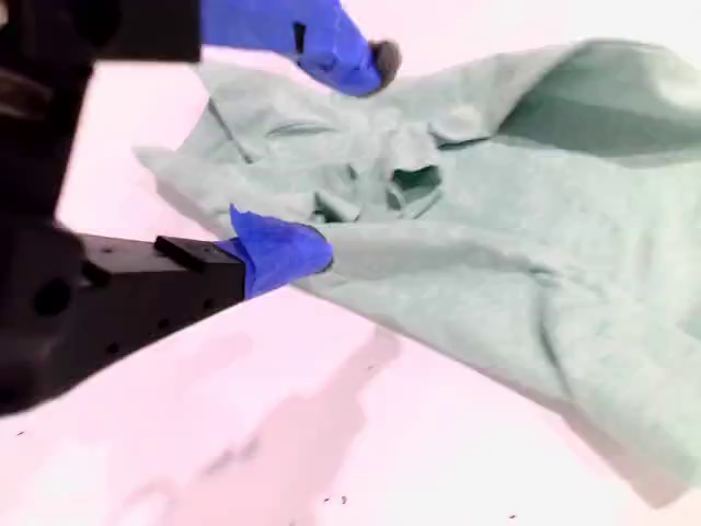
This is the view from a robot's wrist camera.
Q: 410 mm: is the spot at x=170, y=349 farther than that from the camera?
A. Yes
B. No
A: B
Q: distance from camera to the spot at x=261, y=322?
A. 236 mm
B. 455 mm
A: A
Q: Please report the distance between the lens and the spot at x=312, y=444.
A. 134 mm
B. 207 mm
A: B
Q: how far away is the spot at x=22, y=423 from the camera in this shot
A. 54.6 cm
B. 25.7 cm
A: B
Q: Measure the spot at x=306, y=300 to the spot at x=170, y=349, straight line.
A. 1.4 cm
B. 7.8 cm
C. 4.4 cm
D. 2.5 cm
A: B
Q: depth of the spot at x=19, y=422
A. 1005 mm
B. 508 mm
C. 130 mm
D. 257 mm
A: D
